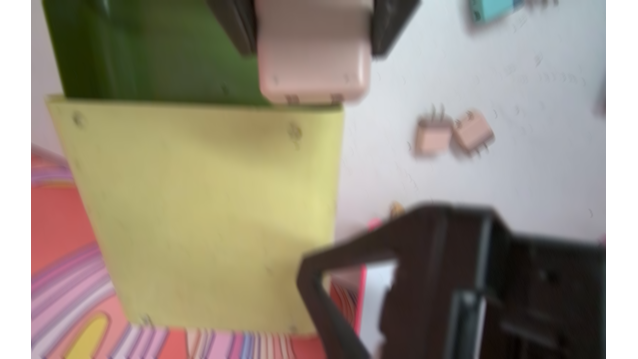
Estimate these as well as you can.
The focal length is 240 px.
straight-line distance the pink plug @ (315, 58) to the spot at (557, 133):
47 cm.
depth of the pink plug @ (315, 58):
7 cm.
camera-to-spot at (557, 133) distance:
38 cm.
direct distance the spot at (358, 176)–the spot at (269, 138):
27 cm.
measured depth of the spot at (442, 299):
7 cm.
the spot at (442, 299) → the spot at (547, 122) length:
44 cm.
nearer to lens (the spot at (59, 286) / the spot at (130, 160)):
The spot at (130, 160).
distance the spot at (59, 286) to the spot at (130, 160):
29 cm.
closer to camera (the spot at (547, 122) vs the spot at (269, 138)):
The spot at (269, 138).
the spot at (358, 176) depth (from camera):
41 cm.
